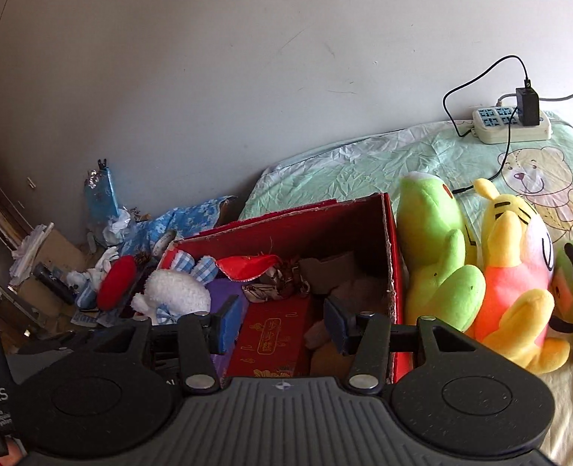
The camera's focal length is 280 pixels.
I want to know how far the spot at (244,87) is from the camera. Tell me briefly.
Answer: Estimated at 570 mm.
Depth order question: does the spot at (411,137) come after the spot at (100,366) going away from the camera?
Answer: Yes.
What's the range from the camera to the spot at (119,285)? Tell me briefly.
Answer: Somewhere near 601 mm.
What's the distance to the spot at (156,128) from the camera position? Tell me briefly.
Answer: The camera is 703 mm from the spot at (156,128).
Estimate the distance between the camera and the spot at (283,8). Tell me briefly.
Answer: It's roughly 416 mm from the lens.
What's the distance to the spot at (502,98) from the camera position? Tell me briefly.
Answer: The depth is 391 mm.
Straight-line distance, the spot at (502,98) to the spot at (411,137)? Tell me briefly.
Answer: Around 234 mm.
